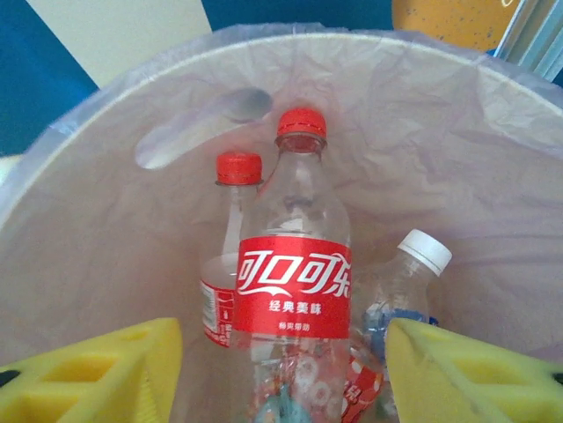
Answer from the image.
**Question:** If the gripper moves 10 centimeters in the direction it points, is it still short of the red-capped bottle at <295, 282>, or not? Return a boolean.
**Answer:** false

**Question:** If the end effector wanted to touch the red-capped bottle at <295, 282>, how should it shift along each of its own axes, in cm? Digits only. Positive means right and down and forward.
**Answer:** (0.5, 3.1, 6.2)

